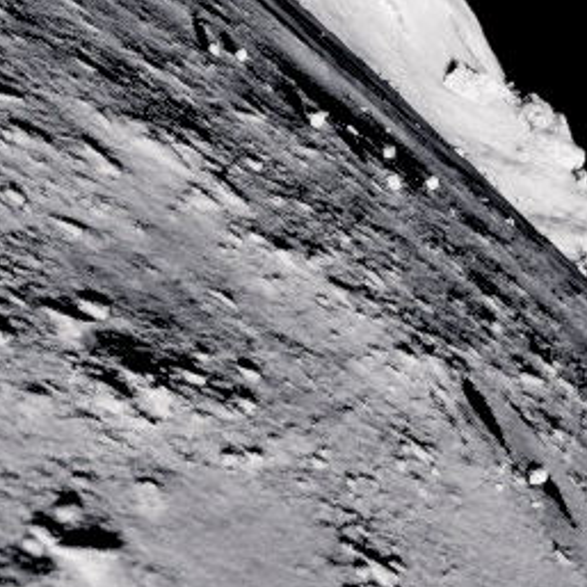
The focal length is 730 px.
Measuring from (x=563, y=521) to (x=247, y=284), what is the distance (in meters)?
0.85

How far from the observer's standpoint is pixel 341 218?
6.75ft

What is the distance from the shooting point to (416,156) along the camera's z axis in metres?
3.77

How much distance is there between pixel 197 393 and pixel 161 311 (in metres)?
0.17

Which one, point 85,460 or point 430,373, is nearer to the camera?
point 85,460

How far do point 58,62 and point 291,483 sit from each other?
3.35 feet

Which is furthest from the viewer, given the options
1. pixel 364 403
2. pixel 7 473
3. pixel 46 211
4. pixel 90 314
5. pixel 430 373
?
pixel 430 373

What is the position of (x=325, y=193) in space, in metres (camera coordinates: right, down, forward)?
(0.10, -0.26, 2.13)

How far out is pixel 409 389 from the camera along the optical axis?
1.53 m

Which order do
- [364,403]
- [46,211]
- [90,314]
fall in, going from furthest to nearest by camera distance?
[364,403] → [46,211] → [90,314]

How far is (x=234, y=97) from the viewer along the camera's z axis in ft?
7.24

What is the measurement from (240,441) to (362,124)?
8.12ft

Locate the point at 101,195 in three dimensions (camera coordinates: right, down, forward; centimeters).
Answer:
(-32, -15, 134)

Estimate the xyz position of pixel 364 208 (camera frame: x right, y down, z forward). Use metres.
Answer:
(0.22, -0.24, 2.30)

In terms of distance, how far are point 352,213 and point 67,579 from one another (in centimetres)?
159

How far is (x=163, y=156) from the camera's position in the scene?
1610 mm

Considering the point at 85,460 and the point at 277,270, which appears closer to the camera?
the point at 85,460

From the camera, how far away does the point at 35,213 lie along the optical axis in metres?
1.18

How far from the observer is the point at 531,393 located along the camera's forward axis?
81.5 inches

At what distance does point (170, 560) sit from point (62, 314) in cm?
39

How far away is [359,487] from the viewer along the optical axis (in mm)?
1147

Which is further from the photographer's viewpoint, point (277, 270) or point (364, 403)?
point (277, 270)

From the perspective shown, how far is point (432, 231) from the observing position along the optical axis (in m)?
2.75
